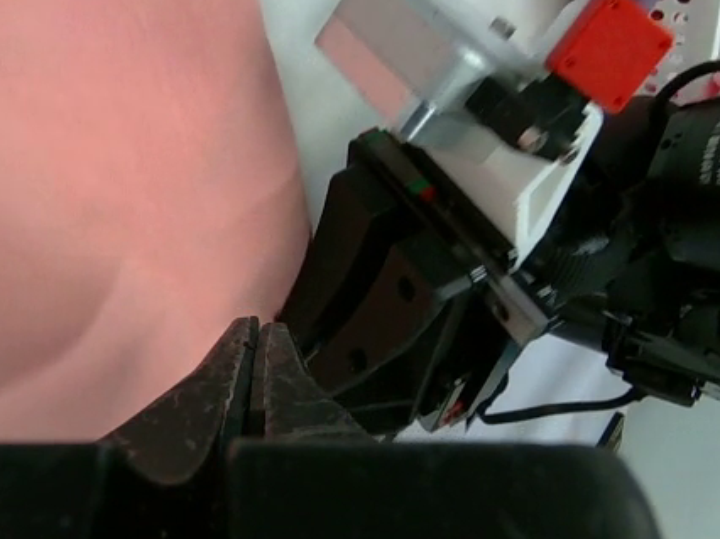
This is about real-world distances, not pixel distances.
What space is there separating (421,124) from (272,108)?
0.058 metres

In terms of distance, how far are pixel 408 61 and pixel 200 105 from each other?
5.9 centimetres

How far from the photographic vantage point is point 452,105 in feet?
0.470

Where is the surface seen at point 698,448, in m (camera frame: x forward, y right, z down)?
(2.556, 1.226, 0.651)

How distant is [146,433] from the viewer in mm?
81

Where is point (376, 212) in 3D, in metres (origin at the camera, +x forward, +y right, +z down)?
(0.190, 0.004, -0.016)

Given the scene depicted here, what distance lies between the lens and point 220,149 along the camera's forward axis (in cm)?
18.0

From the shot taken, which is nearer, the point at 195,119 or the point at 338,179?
the point at 195,119

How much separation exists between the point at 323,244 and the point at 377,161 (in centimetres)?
3.1

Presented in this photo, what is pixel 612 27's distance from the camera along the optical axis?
131mm

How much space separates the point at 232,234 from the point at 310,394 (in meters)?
0.102

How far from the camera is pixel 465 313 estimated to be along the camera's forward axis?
19.2 cm

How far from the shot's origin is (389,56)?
0.484ft

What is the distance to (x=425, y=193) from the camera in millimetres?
193

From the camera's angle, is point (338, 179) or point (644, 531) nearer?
point (644, 531)

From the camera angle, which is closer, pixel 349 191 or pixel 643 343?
pixel 349 191

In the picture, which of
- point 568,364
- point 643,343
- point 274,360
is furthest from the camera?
point 568,364

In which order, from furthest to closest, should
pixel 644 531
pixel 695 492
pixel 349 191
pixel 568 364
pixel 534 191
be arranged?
pixel 695 492
pixel 568 364
pixel 349 191
pixel 534 191
pixel 644 531

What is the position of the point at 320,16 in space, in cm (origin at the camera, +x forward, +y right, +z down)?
(24.1, -1.5, -9.3)

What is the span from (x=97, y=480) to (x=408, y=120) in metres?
0.120

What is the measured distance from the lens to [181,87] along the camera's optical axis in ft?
0.550

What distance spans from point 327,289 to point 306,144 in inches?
2.89

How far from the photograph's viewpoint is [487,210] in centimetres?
18.6
